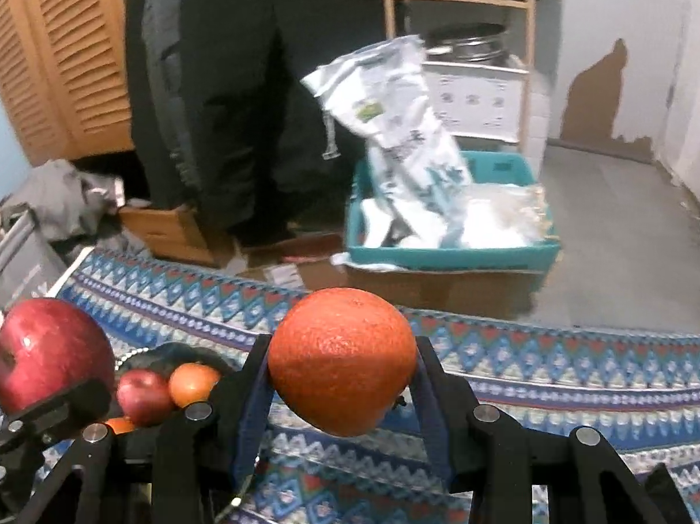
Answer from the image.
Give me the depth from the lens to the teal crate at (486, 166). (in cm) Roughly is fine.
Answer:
68cm.
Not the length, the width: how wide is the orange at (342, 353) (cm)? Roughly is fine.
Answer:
4cm.
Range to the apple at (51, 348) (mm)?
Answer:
105mm.
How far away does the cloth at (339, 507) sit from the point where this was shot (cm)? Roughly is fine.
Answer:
26cm.
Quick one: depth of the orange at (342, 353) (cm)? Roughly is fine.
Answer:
9cm.
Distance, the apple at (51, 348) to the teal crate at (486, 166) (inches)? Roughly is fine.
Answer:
29in.
